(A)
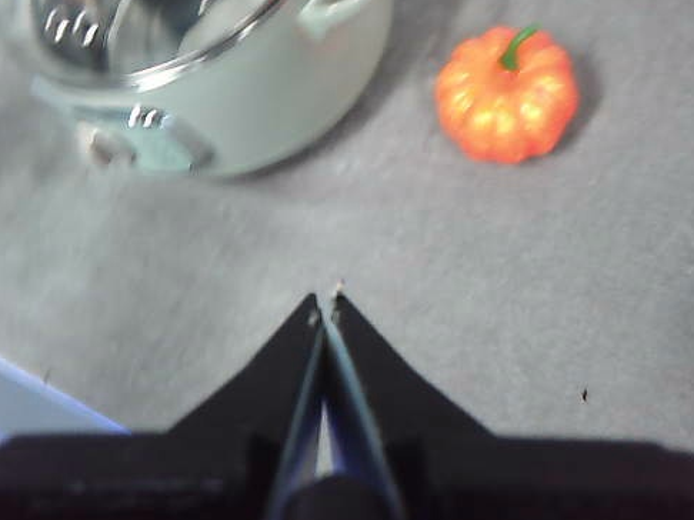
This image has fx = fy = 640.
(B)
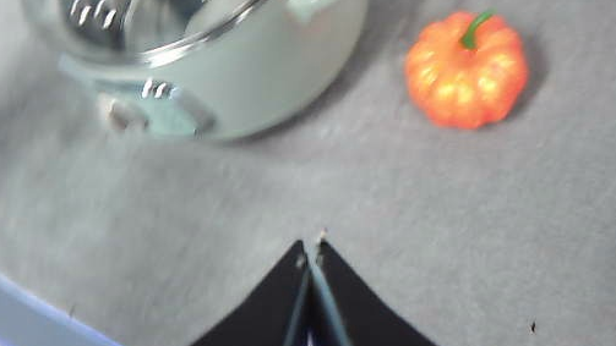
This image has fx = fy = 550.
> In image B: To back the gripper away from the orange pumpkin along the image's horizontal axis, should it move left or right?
left
